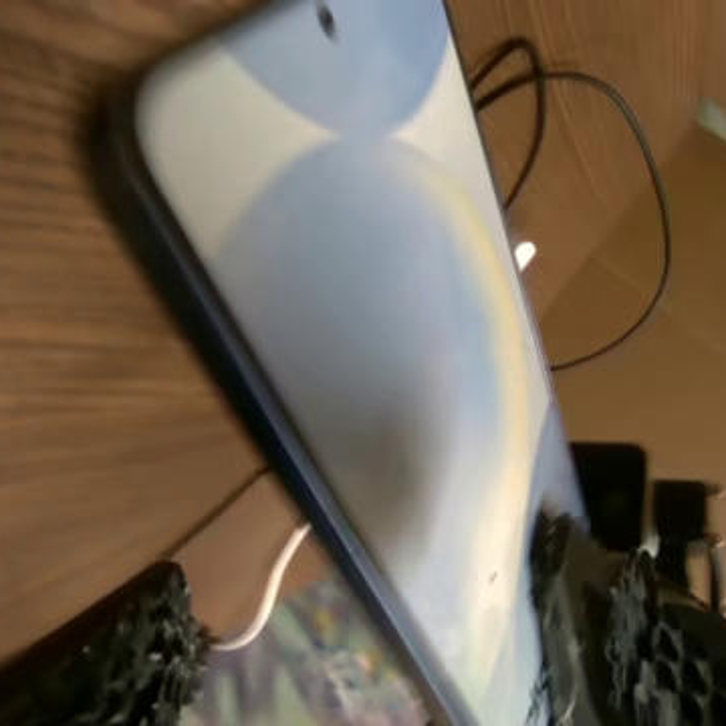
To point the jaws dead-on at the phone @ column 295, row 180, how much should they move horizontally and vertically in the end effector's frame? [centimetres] left: 1.3; up: 5.8
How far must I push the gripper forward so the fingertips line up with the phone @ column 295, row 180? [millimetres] 7
